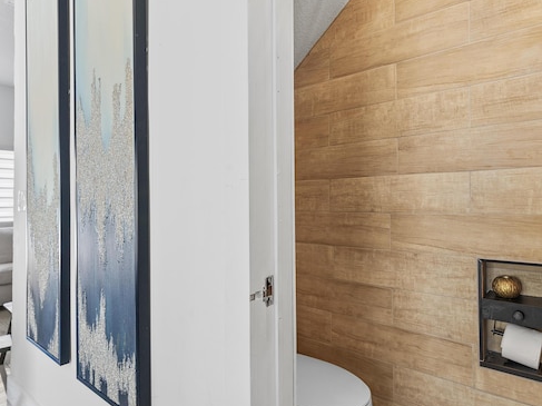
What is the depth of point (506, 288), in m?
1.415
